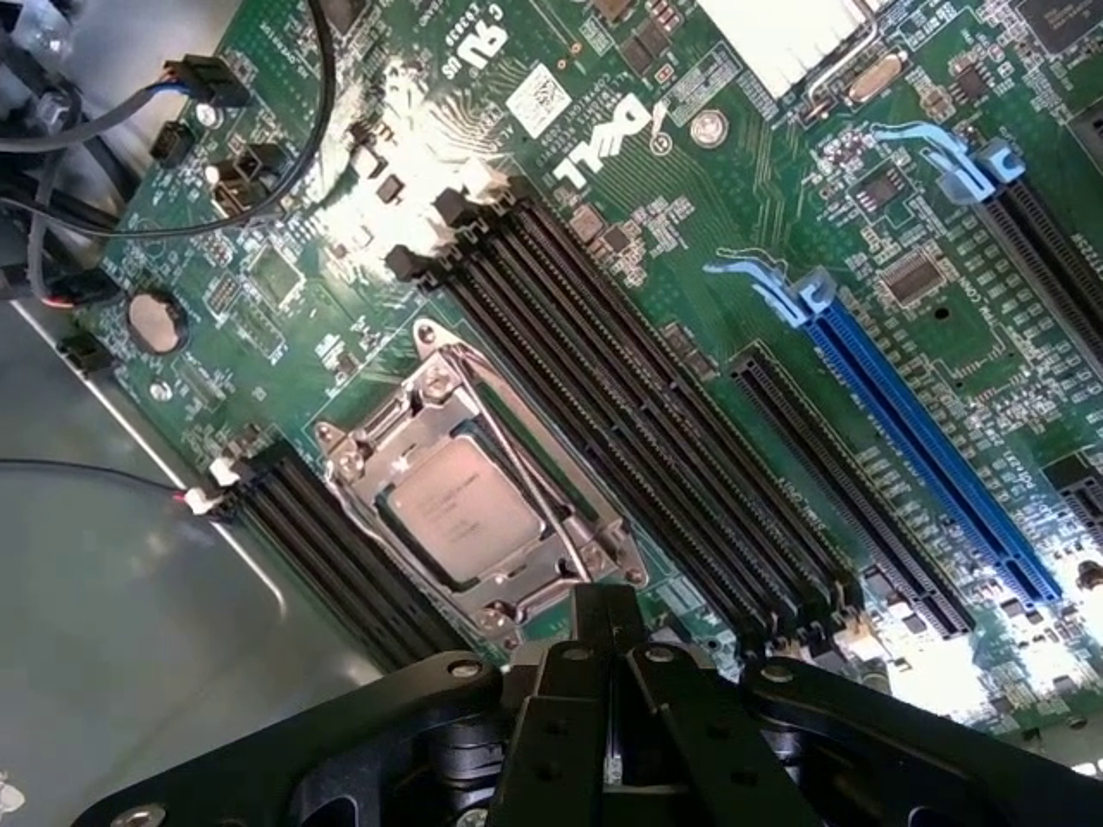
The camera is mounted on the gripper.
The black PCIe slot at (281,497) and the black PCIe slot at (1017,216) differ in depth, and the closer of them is the black PCIe slot at (1017,216).
